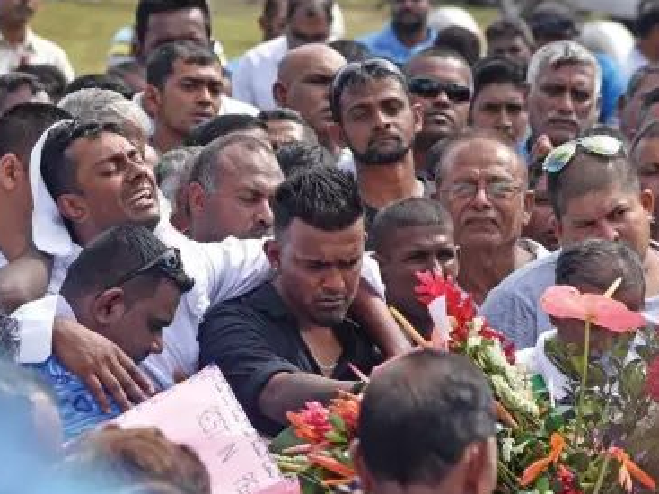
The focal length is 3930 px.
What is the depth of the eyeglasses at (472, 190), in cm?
1302.5
